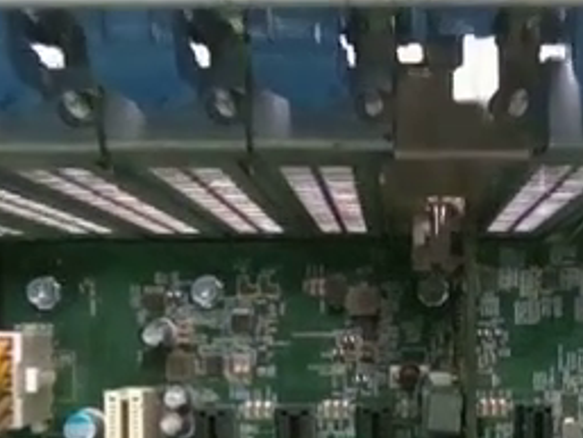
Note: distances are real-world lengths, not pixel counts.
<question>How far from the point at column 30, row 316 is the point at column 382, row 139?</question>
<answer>About 0.143 meters.</answer>
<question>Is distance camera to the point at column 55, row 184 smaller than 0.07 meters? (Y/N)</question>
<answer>N.</answer>
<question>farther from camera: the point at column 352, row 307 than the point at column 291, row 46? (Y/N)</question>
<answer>Y.</answer>
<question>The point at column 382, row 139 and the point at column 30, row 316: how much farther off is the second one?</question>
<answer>About 0.112 meters.</answer>
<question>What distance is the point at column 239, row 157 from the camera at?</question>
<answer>About 0.136 meters.</answer>
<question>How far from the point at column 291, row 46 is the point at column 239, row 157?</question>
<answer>About 0.025 meters.</answer>
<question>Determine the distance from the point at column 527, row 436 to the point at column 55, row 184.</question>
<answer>About 0.127 meters.</answer>
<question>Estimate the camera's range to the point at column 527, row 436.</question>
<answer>About 0.215 meters.</answer>
